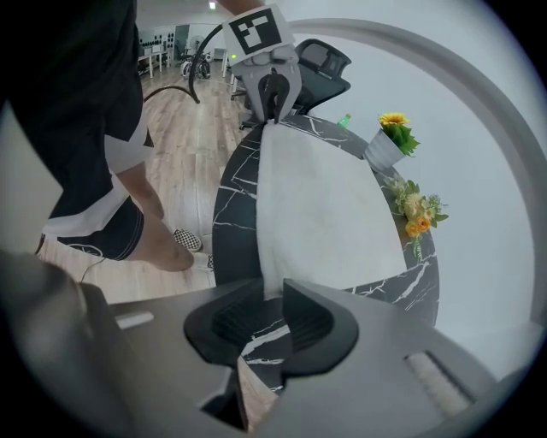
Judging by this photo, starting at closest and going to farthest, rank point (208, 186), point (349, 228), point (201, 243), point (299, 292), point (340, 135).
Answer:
point (299, 292) → point (349, 228) → point (340, 135) → point (201, 243) → point (208, 186)

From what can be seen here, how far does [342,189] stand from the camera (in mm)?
210

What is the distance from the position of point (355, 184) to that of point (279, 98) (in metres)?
0.221

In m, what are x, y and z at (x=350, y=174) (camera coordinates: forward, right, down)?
(0.245, 0.159, -0.088)

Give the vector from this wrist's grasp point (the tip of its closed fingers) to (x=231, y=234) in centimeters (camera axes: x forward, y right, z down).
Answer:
(1.7, -3.7, -3.4)

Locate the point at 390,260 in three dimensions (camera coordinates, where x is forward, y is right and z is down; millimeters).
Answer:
(181, 206, 81)

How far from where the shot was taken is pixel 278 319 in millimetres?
101

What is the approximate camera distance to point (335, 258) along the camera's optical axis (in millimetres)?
147

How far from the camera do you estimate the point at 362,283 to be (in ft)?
0.475

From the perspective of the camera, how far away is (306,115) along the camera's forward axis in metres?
0.923

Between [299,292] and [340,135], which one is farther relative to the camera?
[340,135]

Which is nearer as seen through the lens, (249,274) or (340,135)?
(249,274)

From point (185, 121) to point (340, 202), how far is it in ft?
6.325

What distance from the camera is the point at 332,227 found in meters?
0.158

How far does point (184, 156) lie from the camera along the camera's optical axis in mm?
968

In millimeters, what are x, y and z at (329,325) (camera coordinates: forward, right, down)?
(52, 28, 57)

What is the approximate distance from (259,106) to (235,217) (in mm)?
209

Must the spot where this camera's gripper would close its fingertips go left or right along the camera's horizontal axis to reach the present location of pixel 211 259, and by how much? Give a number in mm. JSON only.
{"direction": "left", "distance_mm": 353}

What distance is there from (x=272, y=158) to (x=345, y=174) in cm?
15.6

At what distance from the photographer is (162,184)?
0.804m

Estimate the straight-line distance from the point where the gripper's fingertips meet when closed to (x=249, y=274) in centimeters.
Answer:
1.8

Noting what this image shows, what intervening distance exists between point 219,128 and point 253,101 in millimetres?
1481

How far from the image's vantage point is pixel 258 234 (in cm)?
13.1

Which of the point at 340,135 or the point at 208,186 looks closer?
the point at 340,135

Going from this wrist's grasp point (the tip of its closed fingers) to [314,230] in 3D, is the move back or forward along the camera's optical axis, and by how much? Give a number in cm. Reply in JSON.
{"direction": "forward", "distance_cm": 4.5}

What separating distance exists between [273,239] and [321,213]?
0.243ft

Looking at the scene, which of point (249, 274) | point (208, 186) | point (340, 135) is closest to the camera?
point (249, 274)
